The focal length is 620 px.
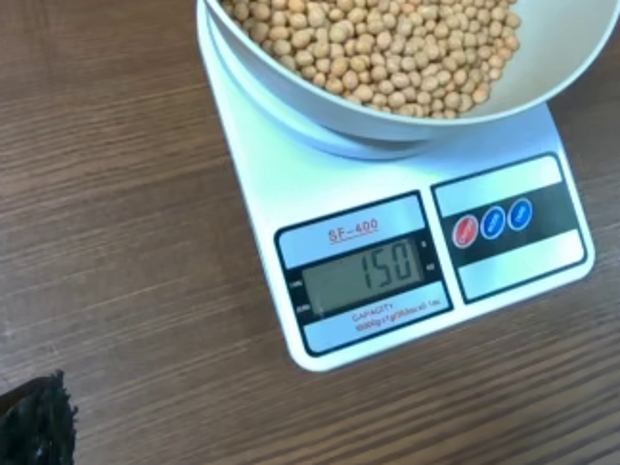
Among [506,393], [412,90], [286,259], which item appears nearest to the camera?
[412,90]

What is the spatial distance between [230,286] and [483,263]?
11.2 cm

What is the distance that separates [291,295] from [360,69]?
0.315 feet

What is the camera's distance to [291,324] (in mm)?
261

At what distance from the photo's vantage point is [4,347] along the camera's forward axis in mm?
262

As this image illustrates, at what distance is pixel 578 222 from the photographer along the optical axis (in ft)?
0.93

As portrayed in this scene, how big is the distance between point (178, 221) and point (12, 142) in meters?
0.08

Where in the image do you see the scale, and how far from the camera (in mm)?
[555,255], 281 mm

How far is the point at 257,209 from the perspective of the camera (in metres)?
0.26

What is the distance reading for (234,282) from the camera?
277 millimetres

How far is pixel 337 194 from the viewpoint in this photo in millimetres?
267

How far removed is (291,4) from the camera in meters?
0.23

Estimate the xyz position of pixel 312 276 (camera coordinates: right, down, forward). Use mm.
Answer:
(2, 18, 264)

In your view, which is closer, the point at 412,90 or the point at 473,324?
the point at 412,90

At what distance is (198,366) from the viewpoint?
10.59 inches

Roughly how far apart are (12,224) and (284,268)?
0.11 meters

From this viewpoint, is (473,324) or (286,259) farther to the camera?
(473,324)

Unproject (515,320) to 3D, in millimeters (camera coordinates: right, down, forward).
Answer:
(98, 42, 289)
